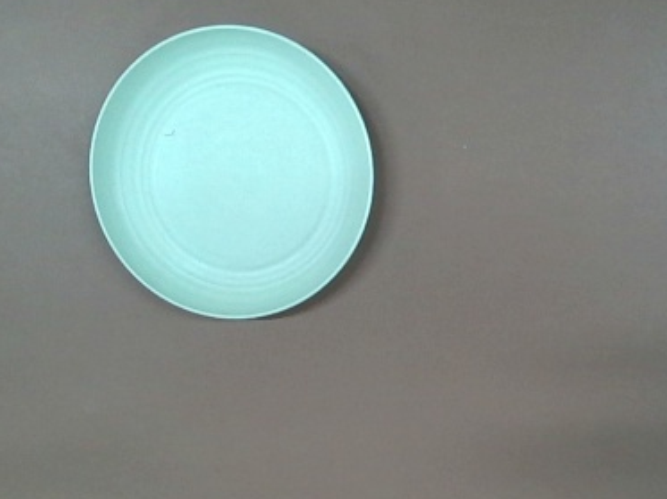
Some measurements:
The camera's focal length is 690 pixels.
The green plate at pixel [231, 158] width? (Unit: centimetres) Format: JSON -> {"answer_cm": 23}
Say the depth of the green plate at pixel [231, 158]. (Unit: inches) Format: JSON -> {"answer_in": 22}
